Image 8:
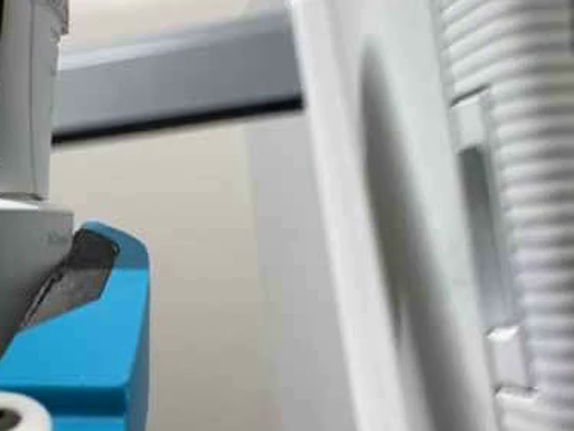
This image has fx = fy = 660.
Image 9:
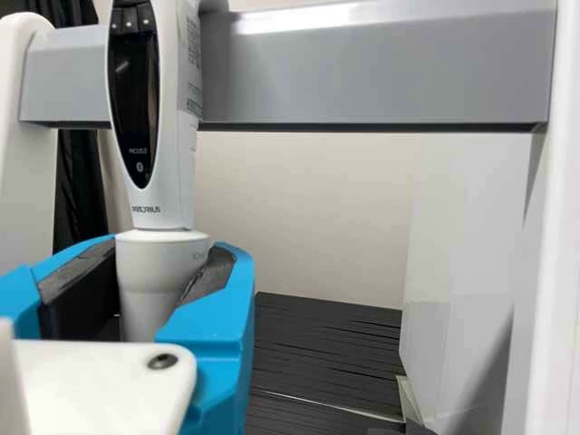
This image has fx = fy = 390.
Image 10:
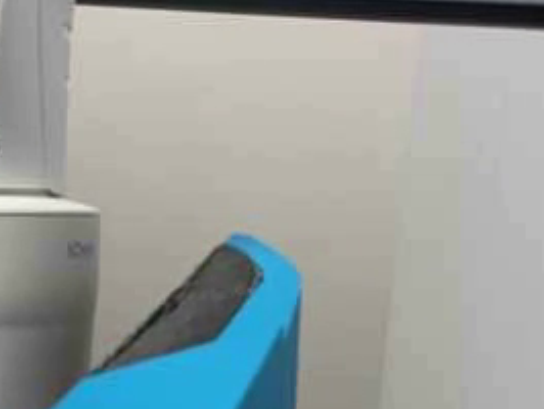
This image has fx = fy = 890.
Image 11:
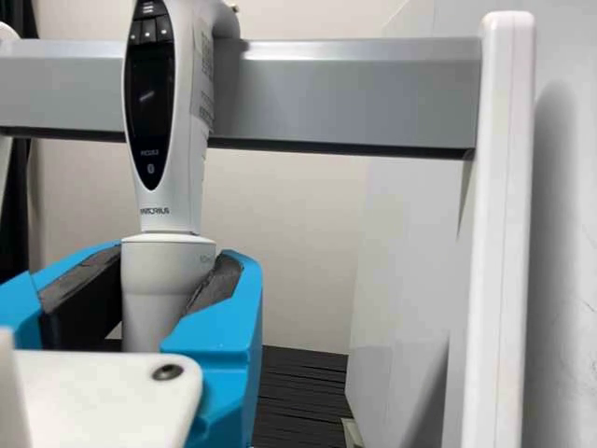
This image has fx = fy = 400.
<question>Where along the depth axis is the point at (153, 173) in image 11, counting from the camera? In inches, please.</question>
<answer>Estimated at 4.6 inches.</answer>
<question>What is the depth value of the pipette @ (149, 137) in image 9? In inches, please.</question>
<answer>About 4.4 inches.</answer>
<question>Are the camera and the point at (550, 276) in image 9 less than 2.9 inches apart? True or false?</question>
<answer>False</answer>
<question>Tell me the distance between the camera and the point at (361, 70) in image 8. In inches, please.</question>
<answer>Roughly 13.9 inches from the viewpoint.</answer>
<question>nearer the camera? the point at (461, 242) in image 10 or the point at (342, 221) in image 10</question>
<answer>The nearer one is the point at (461, 242) in image 10.</answer>
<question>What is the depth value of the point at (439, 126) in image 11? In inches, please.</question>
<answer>Depth: 6.8 inches.</answer>
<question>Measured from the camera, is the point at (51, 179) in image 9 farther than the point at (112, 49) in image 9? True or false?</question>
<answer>True</answer>
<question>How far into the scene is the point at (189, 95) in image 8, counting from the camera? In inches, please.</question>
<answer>Looks like 12.3 inches.</answer>
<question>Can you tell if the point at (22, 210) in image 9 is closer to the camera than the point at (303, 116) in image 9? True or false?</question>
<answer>False</answer>
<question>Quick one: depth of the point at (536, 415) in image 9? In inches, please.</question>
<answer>The camera is 5.0 inches from the point at (536, 415) in image 9.</answer>
